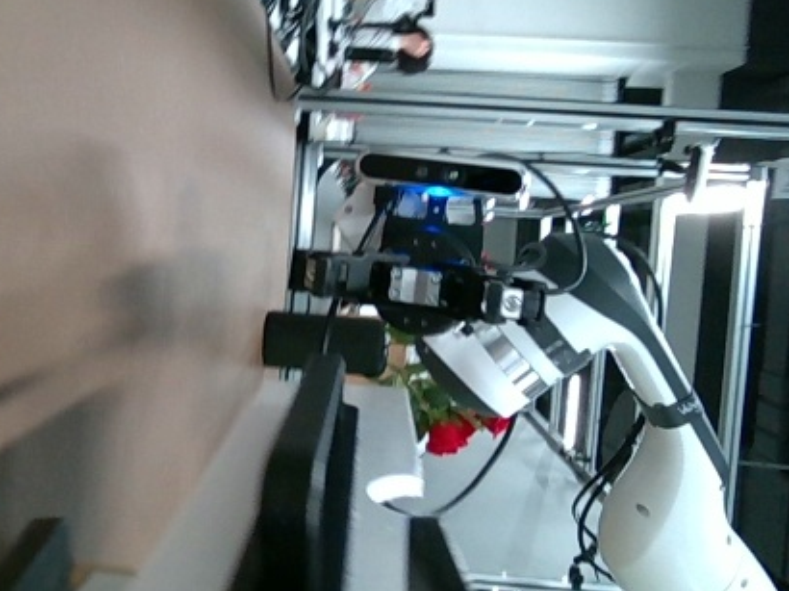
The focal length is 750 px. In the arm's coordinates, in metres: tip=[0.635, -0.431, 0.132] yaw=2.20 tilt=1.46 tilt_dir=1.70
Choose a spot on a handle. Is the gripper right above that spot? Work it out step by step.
Handle: pixel (305, 518)
Where the gripper would land: (238, 546)
Offset right in the picture ~ -0.004 m
Offset up in the picture ~ 0.017 m
Picture right, in the arm's axes = (cos(yaw), sin(yaw)) = (cos(2.20), sin(2.20)) = (-0.589, 0.808)
Picture up, in the arm's axes = (-sin(yaw), cos(yaw)) = (-0.808, -0.589)
Move = offset right * picture right + offset up * picture up = -0.004 * (-0.589, 0.808) + 0.017 * (-0.808, -0.589) = (-0.011, -0.013) m
New position = tip + move = (0.635, -0.431) + (-0.011, -0.013) = (0.624, -0.444) m
Length of the move = sqrt((-0.011)**2 + (-0.013)**2) = 0.017 m
Lined up (within 0.02 m)? 0.017 < 0.02, so yes
